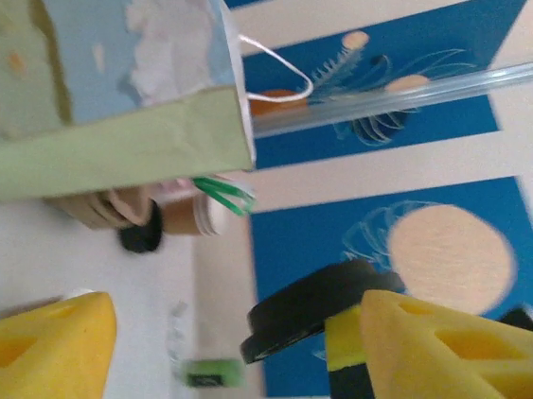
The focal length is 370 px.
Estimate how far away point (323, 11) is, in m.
0.675
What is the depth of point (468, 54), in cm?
81.5
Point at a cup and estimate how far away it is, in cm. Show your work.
Pixel: (195, 215)
Edges: (193, 235), (195, 195)
Apparent size = √((195 − 193)² + (235 − 195)²) = 40 px
Real size ≈ 7.6 cm
Depth = focal length × real size / apparent size = 370 × 7.6 / 40 = 70.3 cm
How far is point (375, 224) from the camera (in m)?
0.867
